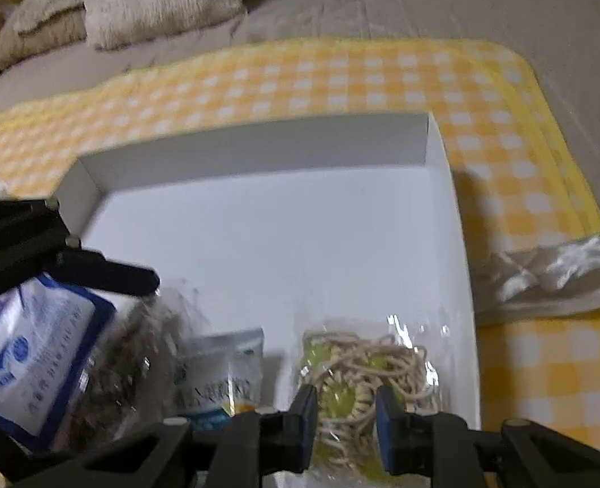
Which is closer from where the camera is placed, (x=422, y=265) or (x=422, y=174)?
(x=422, y=265)

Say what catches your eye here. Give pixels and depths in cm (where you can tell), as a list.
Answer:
- clear plastic packet (549,275)
- dark-filled clear bag (125,360)
- blue-white pouch (29,343): 21.2 cm
- cord bag (369,372)

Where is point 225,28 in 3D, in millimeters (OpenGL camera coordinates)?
(-127, 348, -611)

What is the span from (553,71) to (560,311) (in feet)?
1.089

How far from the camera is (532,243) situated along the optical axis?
252 millimetres

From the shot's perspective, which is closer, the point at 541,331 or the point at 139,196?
the point at 541,331

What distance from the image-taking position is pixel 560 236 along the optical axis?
0.823 feet

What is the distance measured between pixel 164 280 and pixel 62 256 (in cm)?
12.3

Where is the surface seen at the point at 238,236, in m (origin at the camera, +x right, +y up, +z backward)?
(-0.045, 0.006, -0.303)

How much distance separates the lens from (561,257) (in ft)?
0.715

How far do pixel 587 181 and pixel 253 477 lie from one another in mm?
335

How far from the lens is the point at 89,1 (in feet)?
2.177

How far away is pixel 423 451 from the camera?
8.4cm

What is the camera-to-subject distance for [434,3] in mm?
557

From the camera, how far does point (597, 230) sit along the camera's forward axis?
0.811 ft

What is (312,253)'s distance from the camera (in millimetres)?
280

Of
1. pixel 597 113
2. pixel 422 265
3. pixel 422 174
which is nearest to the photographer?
pixel 422 265

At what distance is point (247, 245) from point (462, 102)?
9.77 inches
